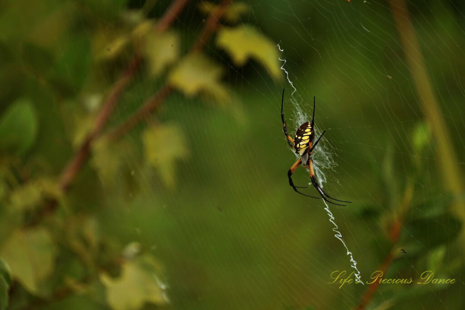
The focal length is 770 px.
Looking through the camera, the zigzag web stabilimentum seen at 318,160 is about 555 mm away.
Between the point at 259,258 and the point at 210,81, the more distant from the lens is the point at 259,258.
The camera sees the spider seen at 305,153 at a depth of 536 mm.
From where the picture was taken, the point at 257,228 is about 744 mm away.
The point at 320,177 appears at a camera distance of 551 mm.
